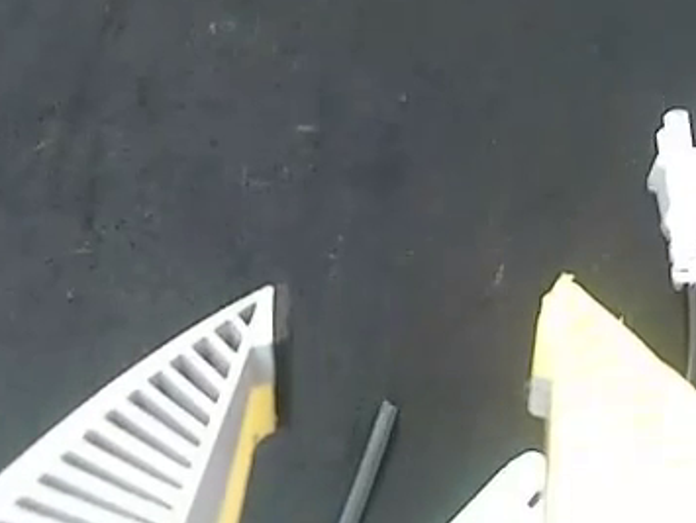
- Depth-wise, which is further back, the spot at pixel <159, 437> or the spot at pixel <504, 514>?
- the spot at pixel <504, 514>
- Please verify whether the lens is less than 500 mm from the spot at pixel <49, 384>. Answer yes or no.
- yes
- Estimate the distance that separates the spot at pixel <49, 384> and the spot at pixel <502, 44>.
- 178 mm
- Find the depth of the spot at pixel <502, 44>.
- 295 mm
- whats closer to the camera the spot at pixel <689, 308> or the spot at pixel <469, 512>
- the spot at pixel <469, 512>
